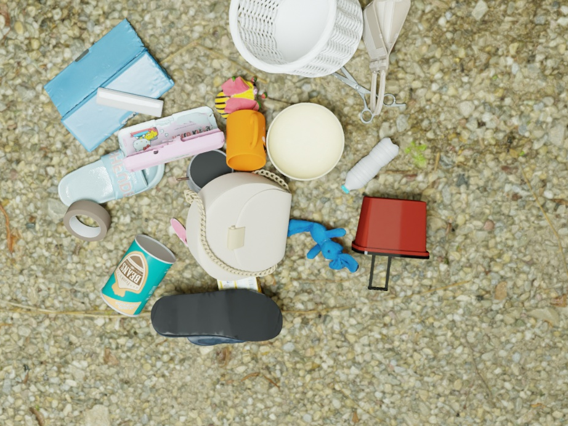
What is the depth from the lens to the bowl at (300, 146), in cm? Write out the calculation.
Edge pixels: (266, 141), (344, 141)
Actual size across the line of sight ≈ 15.7 cm
Size in the image = 344 − 266 = 78 px
Focal length ≈ 570 px
Distance = focal length × actual size / size in the image = 570 × 15.7 / 78 = 114.7 cm
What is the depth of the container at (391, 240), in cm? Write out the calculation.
Edge pixels: (385, 197), (385, 290)
Actual size across the line of sight ≈ 18.9 cm
Size in the image = 290 − 197 = 93 px
Distance = focal length × actual size / size in the image = 570 × 18.9 / 93 = 115.8 cm
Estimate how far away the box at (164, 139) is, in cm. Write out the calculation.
Edge pixels: (121, 151), (217, 125)
Actual size across the line of sight ≈ 19.5 cm
Size in the image = √((217 − 121)² + (151 − 125)²) = 99 px
Distance = focal length × actual size / size in the image = 570 × 19.5 / 99 = 112.3 cm
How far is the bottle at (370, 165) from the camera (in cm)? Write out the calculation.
Edge pixels: (343, 191), (393, 143)
Actual size across the line of sight ≈ 14.1 cm
Size in the image = √((393 − 343)² + (191 − 143)²) = 69 px
Distance = focal length × actual size / size in the image = 570 × 14.1 / 69 = 116.5 cm
